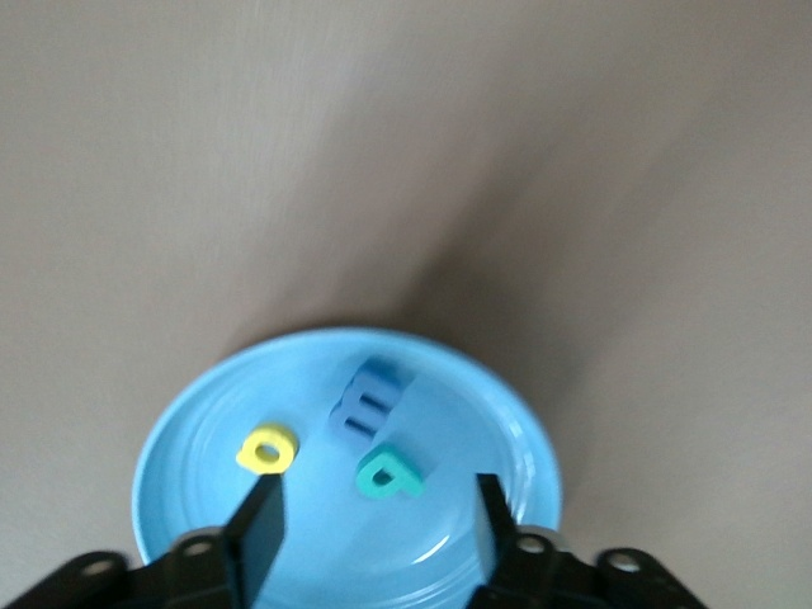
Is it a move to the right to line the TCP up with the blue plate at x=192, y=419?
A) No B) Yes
A) No
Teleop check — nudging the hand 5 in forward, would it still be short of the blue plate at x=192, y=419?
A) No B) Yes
A) No
